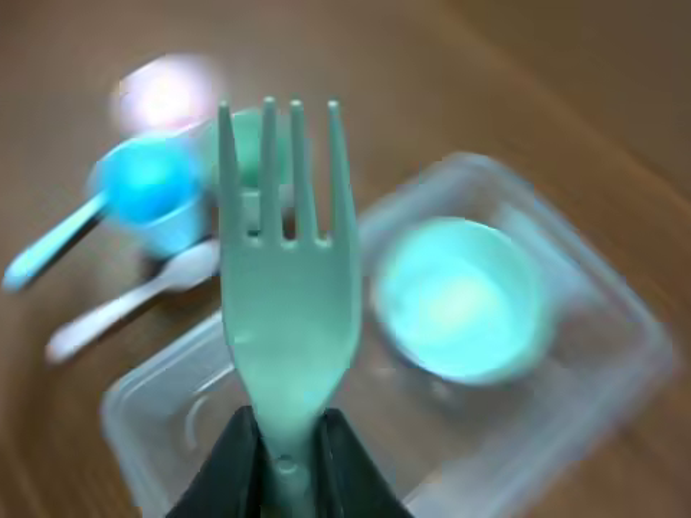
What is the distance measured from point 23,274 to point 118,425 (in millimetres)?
153

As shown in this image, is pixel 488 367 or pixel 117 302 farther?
pixel 117 302

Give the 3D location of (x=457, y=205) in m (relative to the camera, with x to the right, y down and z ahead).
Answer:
(0.086, -0.042, 0.376)

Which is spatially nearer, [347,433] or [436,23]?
[347,433]

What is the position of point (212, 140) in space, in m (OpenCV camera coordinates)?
(-0.106, -0.094, 0.362)

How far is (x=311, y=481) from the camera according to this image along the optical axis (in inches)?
3.32

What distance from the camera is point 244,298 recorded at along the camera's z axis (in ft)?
0.29

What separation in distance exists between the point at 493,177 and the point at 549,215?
0.05m

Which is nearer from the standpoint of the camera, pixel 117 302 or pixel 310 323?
pixel 310 323

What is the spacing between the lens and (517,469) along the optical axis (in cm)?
36.7

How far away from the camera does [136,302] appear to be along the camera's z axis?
36.9 cm

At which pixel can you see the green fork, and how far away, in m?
(281, 275), 0.092 m

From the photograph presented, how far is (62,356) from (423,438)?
0.29m

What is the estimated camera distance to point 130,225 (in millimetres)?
319

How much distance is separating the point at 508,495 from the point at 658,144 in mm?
382

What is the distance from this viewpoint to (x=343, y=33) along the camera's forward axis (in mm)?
520

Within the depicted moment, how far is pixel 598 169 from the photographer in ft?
1.60

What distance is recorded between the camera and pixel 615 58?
0.55 metres
